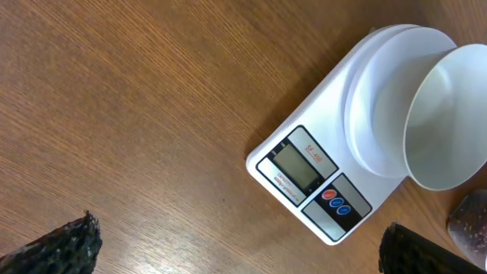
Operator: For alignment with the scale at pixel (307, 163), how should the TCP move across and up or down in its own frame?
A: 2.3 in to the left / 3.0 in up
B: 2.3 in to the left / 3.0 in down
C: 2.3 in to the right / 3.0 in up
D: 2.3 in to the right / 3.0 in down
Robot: D
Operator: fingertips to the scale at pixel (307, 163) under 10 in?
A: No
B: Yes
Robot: B
